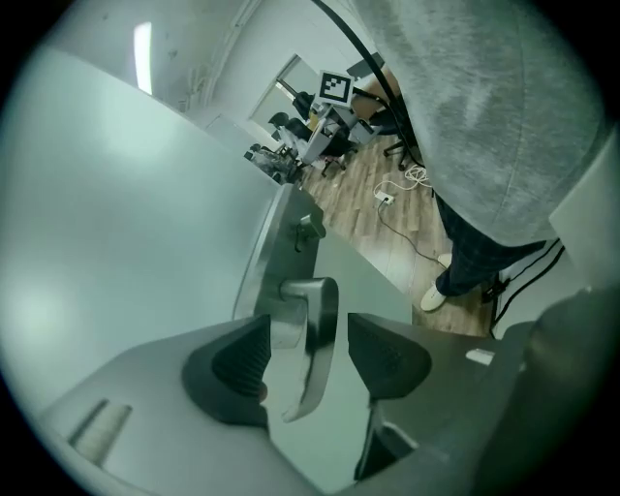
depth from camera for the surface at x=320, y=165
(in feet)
Maybe 5.9 feet.

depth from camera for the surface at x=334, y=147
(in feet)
Maybe 1.0 feet.

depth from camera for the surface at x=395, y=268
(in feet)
Maybe 3.1 feet.

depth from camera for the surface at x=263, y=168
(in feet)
Maybe 8.6 feet.

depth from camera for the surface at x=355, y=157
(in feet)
Maybe 5.9 feet.

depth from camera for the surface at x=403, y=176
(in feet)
Maybe 3.8 feet.

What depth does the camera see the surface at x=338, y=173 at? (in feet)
Roughly 6.2 feet.

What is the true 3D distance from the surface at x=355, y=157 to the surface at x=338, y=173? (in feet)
It's about 1.1 feet.

